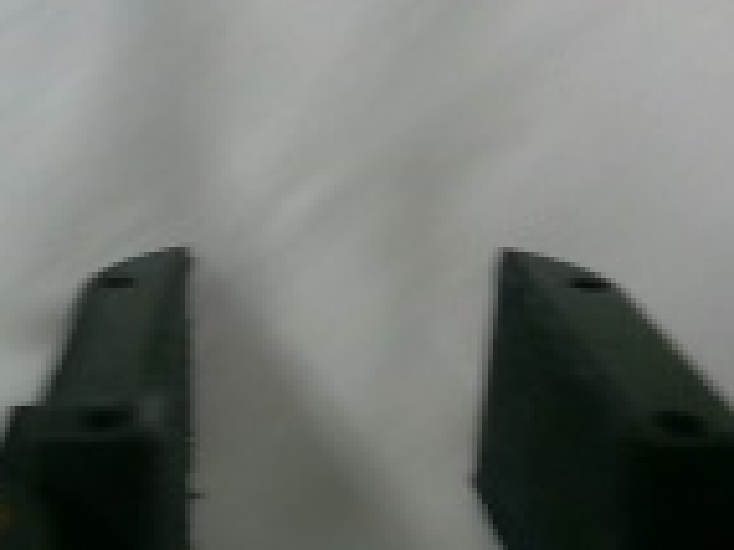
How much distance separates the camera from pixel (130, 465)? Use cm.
7.5 cm

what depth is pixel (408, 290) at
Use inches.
5.8 in

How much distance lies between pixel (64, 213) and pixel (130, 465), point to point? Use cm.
8.9 cm

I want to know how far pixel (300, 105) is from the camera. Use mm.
162 mm

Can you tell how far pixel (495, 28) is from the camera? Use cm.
17.0 cm

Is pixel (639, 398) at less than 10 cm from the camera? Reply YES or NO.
YES

